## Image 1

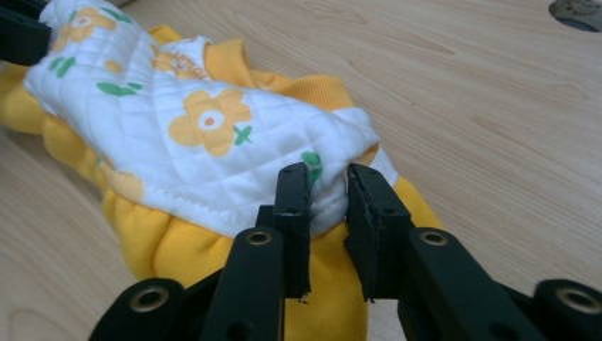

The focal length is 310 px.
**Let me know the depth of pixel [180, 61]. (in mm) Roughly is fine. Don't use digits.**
one hundred seventy millimetres

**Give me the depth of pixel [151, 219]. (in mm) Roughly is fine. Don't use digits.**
ninety-five millimetres

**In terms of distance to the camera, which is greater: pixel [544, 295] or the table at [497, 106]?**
the table at [497, 106]

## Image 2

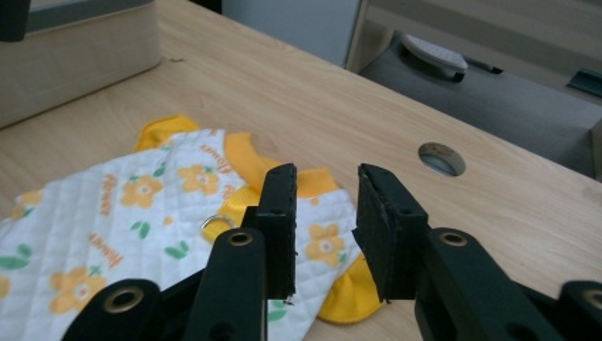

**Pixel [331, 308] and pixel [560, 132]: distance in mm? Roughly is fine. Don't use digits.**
one thousand seven hundred eight millimetres

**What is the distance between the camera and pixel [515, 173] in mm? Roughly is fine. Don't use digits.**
three hundred sixteen millimetres

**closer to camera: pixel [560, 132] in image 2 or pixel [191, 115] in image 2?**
pixel [191, 115] in image 2

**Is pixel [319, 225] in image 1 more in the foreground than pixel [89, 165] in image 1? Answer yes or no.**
yes

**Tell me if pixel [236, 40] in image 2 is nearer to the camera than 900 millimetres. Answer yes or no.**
yes

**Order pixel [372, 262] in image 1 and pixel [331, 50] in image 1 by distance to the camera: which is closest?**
pixel [372, 262] in image 1

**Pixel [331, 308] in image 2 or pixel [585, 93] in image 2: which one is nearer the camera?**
pixel [331, 308] in image 2

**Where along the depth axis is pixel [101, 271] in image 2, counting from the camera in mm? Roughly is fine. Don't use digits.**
one hundred eighty-two millimetres

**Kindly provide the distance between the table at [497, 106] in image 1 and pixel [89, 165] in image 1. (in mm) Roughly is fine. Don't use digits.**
two hundred twenty-three millimetres

